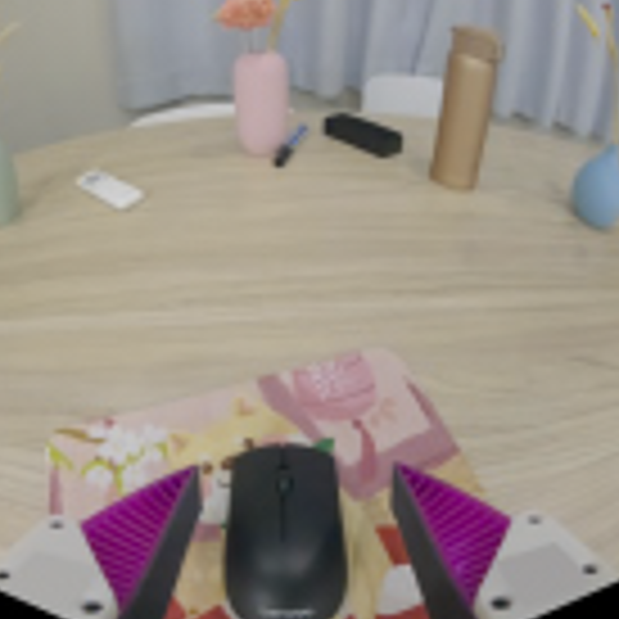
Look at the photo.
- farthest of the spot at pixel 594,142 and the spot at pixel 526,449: The spot at pixel 594,142
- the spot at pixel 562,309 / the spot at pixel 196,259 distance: 35.2 centimeters
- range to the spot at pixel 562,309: 32.6 centimeters
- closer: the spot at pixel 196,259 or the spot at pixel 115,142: The spot at pixel 196,259
